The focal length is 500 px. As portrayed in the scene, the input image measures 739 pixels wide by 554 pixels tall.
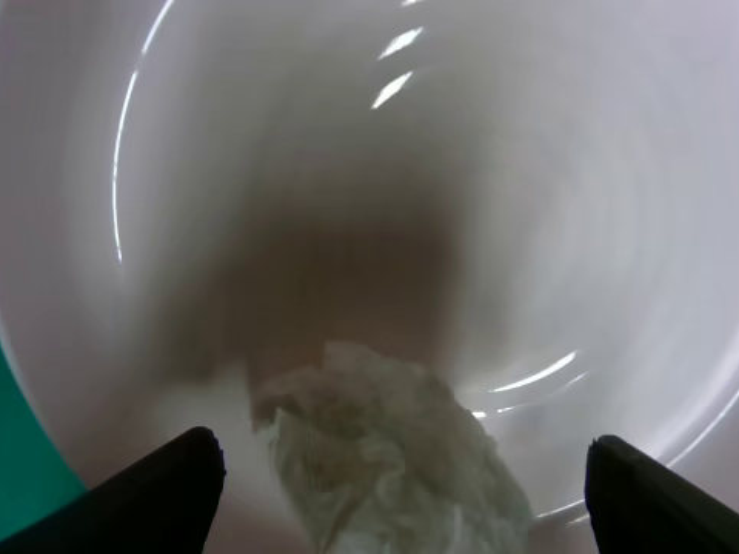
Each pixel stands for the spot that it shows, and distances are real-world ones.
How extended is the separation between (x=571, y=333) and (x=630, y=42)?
0.215 feet

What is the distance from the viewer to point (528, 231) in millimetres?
111

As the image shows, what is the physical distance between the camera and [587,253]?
0.368 feet

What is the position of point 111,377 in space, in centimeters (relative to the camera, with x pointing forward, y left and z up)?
(10.4, 5.1, -2.0)

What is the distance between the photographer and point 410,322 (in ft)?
0.377

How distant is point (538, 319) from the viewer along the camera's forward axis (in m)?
0.116

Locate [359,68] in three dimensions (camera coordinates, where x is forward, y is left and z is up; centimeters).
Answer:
(10.2, 0.2, 4.2)

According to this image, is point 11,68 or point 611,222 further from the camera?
point 611,222

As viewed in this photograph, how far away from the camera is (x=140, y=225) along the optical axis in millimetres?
102

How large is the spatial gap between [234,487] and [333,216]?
6.6 centimetres

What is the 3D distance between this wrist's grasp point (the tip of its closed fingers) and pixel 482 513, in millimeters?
24

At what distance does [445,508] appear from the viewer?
9.9 centimetres

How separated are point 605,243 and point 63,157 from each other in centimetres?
11.1

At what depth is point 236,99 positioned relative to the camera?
3.96 inches

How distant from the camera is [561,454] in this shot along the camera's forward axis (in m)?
0.124

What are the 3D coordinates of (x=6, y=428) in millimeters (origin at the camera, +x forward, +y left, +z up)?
(120, 83, -35)

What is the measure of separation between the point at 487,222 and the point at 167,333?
73 millimetres

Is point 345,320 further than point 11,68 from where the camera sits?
Yes

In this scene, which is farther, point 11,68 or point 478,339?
point 478,339

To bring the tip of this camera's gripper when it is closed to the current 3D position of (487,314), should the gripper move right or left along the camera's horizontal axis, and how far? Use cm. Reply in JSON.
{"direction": "right", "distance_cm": 2.1}

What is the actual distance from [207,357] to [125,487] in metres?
0.042

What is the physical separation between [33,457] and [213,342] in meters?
0.054

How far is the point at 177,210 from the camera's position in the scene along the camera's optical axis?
0.104 m

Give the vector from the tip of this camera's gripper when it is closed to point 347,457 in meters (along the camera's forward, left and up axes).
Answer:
(0.010, 0.011, -0.004)

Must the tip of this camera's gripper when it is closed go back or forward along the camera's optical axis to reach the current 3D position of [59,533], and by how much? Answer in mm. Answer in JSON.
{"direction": "back", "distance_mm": 35}
